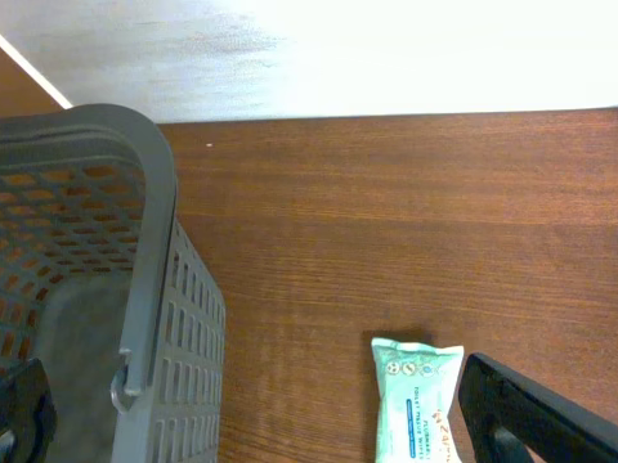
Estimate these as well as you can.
- find the forward offset of the grey basket at (x=22, y=259) from the fingertips along the approach axis
Report lengths in inches. Format: JSON
- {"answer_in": 13.0}
- How far across, left or right, is the green packet at (x=417, y=367) from the jaws? Report lengths in inches. Format: JSON Use signs: + is right.
- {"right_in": 6.0}
- How far left/right must the TCP travel to sit in line with the grey basket at (x=22, y=259)? Report lengths in inches. Format: JSON Positive means right.
- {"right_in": -10.3}
- how far do I still have to push forward to be even with the green packet at (x=417, y=367)
Report lengths in inches. Format: JSON
- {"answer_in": 9.0}
